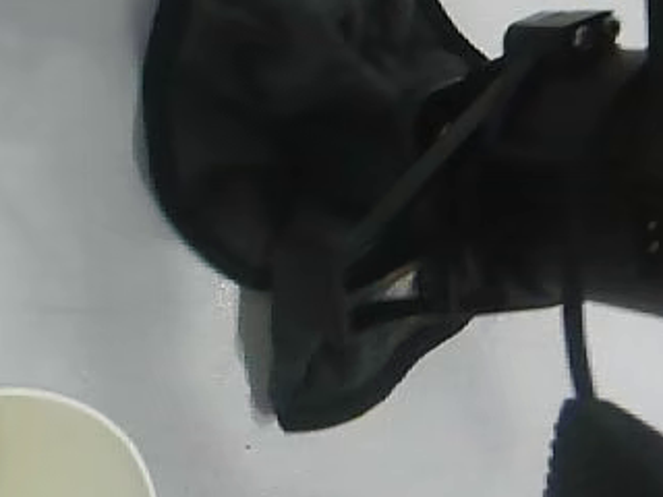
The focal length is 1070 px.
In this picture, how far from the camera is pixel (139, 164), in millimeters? 290
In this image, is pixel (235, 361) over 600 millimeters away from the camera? No.
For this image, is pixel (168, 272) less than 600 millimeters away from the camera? Yes.
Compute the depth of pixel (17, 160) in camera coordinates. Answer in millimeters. 270
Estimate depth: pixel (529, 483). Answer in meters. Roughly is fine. 0.38
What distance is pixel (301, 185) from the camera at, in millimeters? 315
